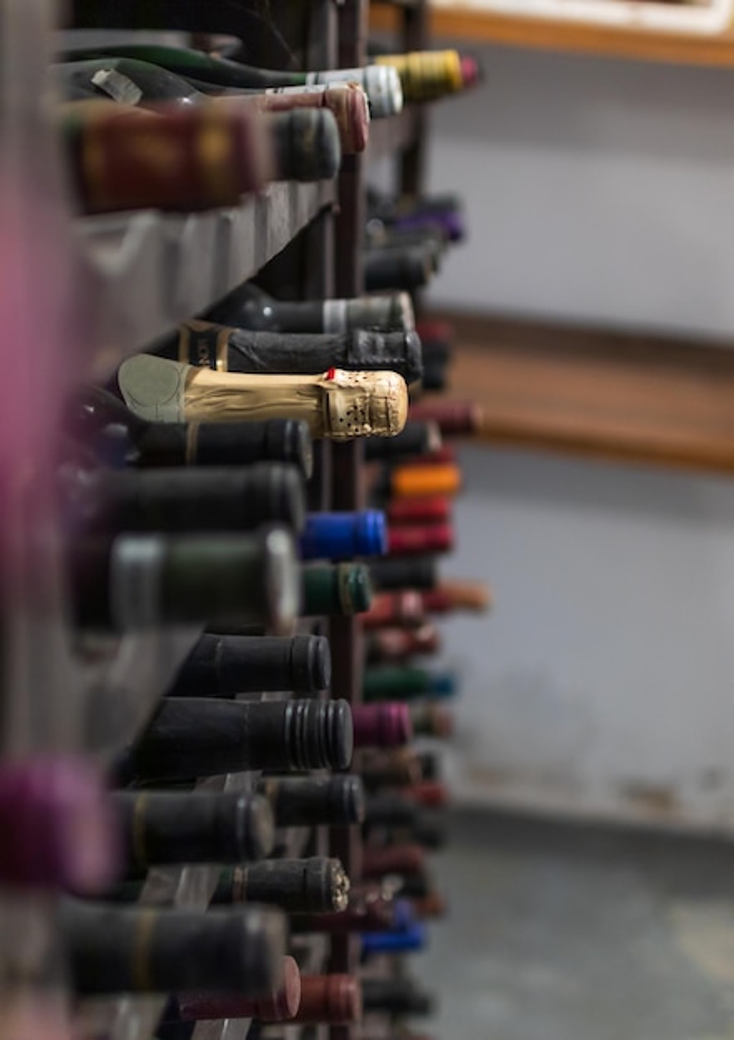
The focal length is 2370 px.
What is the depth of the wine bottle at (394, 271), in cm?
160.0
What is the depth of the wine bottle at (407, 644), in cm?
208.0
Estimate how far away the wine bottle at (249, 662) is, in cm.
122.8
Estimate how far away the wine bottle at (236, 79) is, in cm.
134.9
